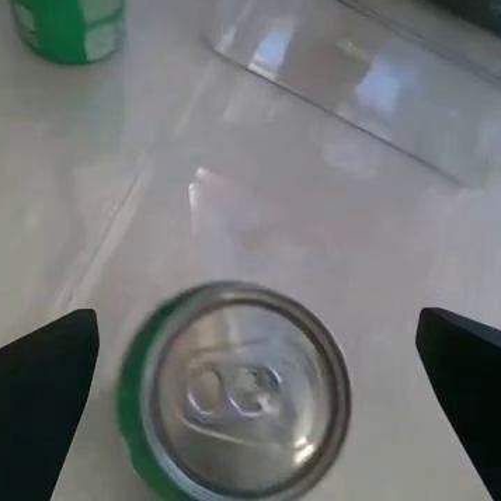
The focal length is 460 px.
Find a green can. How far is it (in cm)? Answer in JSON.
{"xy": [69, 25], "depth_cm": 25.6}
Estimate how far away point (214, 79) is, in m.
0.31
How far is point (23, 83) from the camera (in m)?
0.28
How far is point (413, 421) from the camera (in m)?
0.26
